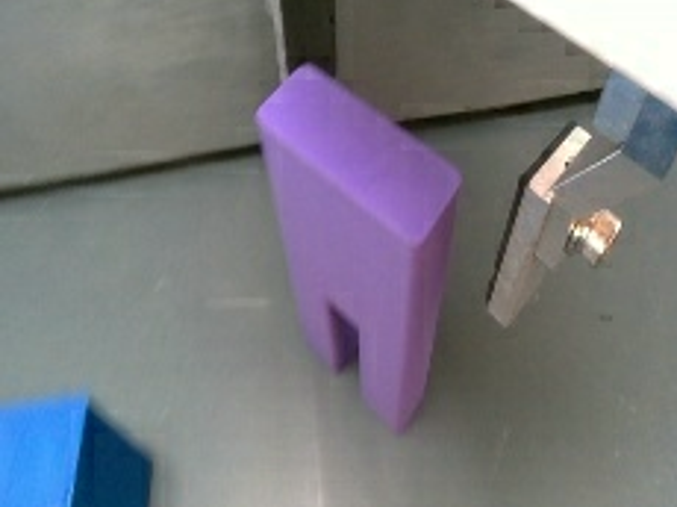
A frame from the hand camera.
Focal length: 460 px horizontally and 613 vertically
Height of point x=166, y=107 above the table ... 2 cm
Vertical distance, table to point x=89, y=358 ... 0 cm
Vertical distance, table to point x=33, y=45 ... 4 cm
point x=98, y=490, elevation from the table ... 4 cm
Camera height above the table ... 18 cm
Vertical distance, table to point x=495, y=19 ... 4 cm
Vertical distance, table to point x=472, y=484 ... 0 cm
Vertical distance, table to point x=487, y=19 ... 4 cm
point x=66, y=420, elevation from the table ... 5 cm
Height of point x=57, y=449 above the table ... 5 cm
